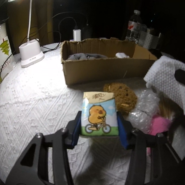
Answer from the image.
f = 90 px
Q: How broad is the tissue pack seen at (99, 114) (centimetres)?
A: Roughly 4.4 cm.
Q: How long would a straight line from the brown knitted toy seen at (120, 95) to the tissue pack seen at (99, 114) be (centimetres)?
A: Roughly 6.6 cm.
